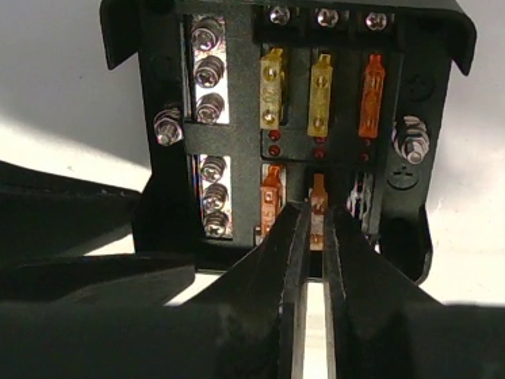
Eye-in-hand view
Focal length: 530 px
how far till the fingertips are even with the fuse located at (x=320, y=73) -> I'd say 1.9 cm.
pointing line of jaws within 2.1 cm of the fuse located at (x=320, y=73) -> no
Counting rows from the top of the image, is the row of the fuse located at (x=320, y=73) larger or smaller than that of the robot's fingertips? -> The row number is smaller for the fuse located at (x=320, y=73).
